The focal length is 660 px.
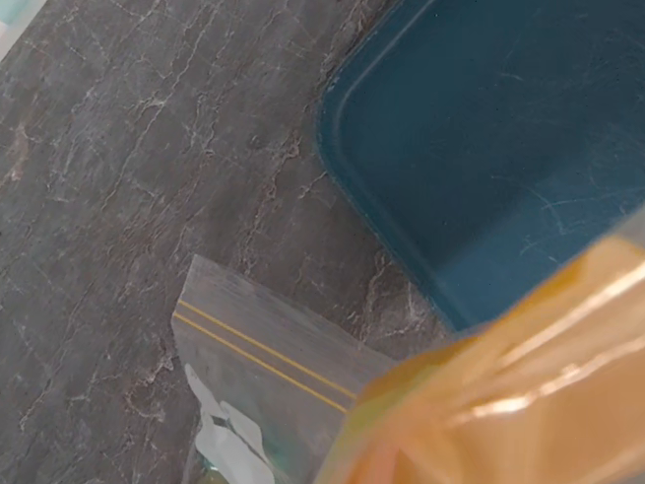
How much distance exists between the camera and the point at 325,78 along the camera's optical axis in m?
0.34

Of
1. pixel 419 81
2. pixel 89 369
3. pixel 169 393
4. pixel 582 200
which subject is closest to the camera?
pixel 582 200

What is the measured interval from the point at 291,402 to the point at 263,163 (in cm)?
13.1

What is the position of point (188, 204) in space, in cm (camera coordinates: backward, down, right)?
(-36.3, -2.1, -7.5)

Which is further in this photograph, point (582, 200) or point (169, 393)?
point (169, 393)

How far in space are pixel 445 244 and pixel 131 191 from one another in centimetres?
18.6

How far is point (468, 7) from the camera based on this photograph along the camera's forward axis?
31.0cm

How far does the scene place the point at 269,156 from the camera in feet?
1.14

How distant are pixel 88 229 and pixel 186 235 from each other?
0.237 feet

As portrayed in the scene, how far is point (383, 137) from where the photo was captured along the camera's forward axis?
320mm

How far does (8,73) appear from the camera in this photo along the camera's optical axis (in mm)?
431

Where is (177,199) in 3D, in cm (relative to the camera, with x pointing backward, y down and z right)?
(-36.6, -2.4, -8.2)

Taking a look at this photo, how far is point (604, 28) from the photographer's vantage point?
0.936 ft

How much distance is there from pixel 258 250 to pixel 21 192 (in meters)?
0.18

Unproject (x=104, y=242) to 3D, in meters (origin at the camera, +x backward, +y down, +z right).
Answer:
(-0.384, -0.001, -0.129)

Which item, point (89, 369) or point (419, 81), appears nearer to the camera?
point (419, 81)

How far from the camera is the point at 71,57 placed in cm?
41.2

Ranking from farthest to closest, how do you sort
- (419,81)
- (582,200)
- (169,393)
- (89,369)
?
(89,369)
(169,393)
(419,81)
(582,200)

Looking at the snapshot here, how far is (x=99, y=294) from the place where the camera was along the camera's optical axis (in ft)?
1.25

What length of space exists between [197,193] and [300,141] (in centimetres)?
6.6

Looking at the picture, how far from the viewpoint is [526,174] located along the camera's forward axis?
0.955 feet

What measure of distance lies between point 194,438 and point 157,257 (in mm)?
93
